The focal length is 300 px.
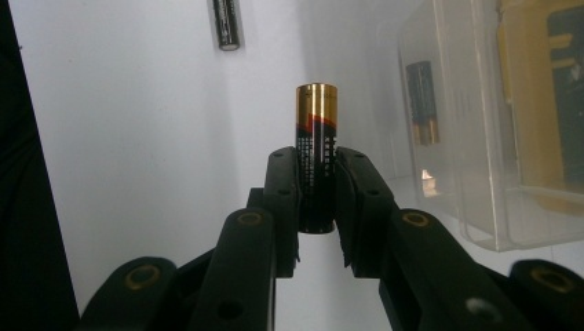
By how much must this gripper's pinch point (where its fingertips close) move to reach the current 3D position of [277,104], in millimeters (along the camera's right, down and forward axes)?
(-18, -49, 94)

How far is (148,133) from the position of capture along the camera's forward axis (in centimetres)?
20.1

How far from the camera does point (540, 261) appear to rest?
61mm

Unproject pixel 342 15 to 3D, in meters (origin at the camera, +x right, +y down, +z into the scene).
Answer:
(0.035, -0.102, 0.204)

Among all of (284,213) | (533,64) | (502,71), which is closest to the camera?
(284,213)

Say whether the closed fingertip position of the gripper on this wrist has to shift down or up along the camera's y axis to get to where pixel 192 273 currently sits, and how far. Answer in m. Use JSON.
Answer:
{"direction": "down", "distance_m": 0.018}

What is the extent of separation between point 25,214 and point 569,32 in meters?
0.444

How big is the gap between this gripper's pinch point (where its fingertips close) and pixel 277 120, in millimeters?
103

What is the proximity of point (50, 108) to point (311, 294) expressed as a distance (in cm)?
21.9

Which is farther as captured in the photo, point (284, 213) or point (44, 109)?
point (44, 109)

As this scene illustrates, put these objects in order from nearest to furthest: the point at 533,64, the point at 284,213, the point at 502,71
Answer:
the point at 284,213 < the point at 533,64 < the point at 502,71

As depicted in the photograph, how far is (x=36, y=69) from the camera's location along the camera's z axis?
0.193 meters

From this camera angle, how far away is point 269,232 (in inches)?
2.63

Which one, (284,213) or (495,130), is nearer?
(284,213)

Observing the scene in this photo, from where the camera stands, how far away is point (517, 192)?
22.0 centimetres

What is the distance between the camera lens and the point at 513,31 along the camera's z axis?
0.196 meters

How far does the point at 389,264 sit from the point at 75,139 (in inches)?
8.37

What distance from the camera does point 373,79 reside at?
0.685 ft

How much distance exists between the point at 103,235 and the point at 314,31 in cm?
20.1

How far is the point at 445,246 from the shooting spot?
0.063 metres

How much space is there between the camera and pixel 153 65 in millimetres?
197

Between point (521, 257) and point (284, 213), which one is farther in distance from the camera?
point (521, 257)

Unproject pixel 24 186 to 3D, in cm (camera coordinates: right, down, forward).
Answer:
(-24.7, 2.0, 27.5)

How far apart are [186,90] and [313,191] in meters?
0.140

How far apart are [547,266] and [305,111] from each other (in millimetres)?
72

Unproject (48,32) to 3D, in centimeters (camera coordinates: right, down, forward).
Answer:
(-15.6, -8.6, 19.2)

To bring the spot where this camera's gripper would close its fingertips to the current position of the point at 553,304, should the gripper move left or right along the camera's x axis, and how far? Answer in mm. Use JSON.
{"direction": "right", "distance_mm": 36}
